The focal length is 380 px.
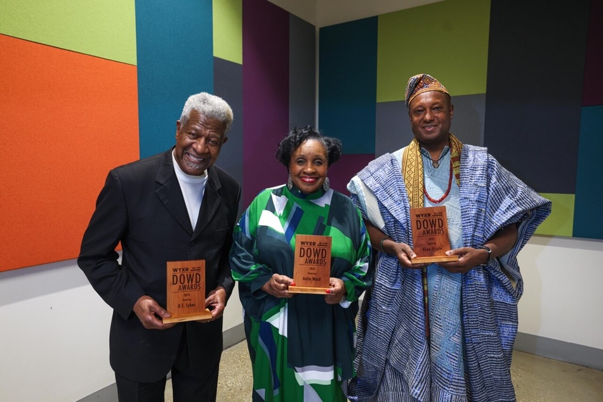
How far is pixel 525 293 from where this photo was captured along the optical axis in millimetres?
2965

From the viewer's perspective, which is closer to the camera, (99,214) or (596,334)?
(99,214)

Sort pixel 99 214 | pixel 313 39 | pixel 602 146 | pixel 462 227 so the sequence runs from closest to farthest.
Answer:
1. pixel 99 214
2. pixel 462 227
3. pixel 602 146
4. pixel 313 39

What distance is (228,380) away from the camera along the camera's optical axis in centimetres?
262

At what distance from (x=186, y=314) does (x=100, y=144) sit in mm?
1287

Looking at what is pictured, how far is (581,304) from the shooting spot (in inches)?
109

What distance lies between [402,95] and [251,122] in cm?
136

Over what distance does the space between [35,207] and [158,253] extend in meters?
0.95

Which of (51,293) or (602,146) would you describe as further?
(602,146)

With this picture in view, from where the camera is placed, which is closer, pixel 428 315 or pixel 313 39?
pixel 428 315

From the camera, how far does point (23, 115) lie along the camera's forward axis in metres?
1.77

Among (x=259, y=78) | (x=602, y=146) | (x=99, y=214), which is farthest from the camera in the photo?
(x=259, y=78)

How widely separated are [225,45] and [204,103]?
1735mm

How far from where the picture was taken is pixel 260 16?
3.14 m

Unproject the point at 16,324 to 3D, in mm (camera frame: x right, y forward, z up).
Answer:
(-1379, 1832, -601)

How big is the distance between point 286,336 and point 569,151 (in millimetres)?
2470

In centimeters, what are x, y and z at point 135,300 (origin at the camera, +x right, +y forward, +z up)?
(-56, 129, -34)

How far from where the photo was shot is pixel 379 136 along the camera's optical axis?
3498 mm

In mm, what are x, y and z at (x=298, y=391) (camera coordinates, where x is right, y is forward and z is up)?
(-14, 1528, -771)

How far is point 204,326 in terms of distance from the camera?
4.79 feet

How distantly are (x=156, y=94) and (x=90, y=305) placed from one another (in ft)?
4.32

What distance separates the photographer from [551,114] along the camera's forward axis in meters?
2.75

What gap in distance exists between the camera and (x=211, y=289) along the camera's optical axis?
1471mm
